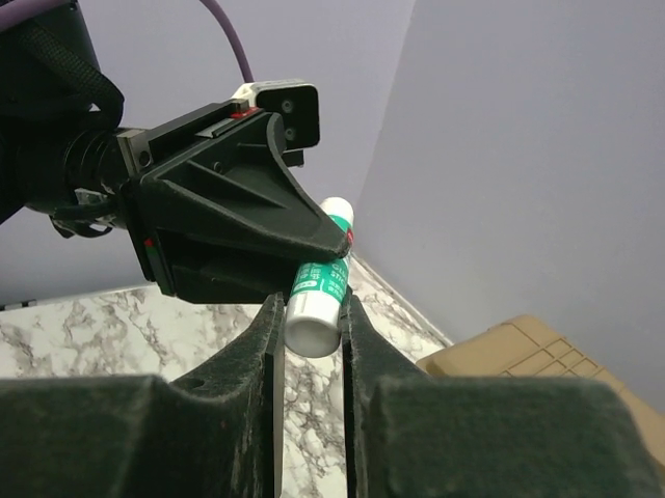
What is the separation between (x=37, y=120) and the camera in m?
0.20

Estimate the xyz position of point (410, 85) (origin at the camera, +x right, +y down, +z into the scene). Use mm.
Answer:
(150, -333, 810)

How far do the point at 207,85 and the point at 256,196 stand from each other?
553 mm

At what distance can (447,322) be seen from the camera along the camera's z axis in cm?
82.9

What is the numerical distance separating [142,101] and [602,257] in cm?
71.2

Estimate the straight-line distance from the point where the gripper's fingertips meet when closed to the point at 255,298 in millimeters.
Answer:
34

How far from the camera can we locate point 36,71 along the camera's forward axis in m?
0.18

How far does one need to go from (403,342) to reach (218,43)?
601 millimetres

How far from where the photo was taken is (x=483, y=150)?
0.71 meters

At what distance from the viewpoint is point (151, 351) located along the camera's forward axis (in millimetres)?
613

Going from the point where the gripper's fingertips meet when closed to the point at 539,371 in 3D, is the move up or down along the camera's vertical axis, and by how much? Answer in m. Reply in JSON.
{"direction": "down", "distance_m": 0.117}

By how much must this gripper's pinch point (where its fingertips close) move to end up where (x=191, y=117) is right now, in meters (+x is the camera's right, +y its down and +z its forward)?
(-0.065, -0.085, 0.049)

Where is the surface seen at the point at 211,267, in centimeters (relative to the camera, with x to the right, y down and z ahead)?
(-5.3, 0.6, 17.2)

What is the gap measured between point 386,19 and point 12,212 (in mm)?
719

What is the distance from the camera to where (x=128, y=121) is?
0.60 metres

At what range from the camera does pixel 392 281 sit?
0.94m

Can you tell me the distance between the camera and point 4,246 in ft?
1.99

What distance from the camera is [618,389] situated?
1.531 ft

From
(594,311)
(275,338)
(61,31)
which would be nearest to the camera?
(275,338)

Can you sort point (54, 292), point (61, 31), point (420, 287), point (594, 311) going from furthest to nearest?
point (420, 287) → point (54, 292) → point (594, 311) → point (61, 31)

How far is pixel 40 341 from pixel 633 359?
0.85m

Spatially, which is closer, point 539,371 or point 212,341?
point 539,371

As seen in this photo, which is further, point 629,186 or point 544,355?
point 629,186

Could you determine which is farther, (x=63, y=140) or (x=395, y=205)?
(x=395, y=205)

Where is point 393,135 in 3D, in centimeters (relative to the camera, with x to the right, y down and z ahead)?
(12.3, -25.0, 87.1)

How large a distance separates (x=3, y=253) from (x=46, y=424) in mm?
755

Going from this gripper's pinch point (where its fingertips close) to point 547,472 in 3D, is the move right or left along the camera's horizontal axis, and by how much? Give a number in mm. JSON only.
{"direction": "right", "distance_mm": 21}
